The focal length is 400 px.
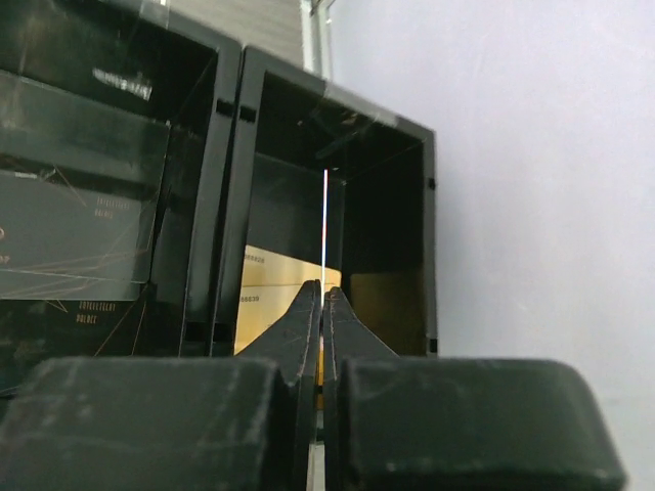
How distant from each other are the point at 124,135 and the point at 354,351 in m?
0.185

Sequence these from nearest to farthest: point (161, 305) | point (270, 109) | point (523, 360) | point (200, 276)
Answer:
point (523, 360)
point (200, 276)
point (161, 305)
point (270, 109)

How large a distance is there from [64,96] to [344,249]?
0.177 m

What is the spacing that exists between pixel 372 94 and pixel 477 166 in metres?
0.117

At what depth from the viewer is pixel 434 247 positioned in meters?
0.217

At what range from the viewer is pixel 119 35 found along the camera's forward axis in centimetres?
15.9

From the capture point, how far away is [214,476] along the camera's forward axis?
2.9cm

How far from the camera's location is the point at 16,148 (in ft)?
0.589

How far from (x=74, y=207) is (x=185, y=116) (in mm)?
68

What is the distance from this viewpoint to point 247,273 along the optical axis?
0.731 feet

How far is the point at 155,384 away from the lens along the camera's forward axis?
0.033m

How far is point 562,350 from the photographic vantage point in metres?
0.180

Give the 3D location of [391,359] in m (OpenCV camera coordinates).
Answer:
(0.005, 0.010, 0.035)

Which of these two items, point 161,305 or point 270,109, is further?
point 270,109

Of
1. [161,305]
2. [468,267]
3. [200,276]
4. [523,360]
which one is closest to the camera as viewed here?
[523,360]

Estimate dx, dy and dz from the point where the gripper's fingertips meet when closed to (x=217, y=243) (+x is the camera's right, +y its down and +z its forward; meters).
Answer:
(-0.039, -0.018, 0.001)

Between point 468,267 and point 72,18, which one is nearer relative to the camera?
point 72,18

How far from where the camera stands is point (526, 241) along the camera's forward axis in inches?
7.80

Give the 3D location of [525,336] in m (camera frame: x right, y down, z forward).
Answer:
(0.096, 0.044, 0.194)

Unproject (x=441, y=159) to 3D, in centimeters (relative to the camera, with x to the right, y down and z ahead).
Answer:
(6.9, -5.3, 24.5)

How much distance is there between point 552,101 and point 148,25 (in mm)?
184

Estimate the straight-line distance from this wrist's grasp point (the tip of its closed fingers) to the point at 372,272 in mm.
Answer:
100

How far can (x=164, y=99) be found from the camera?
0.651 feet

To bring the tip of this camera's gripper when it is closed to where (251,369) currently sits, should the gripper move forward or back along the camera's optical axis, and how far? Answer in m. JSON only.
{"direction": "back", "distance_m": 0.113}

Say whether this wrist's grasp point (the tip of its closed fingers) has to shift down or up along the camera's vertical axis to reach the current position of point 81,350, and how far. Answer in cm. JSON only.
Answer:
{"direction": "down", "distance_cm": 2.9}

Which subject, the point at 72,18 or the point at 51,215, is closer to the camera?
the point at 72,18

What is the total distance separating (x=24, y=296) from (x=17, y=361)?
27 mm
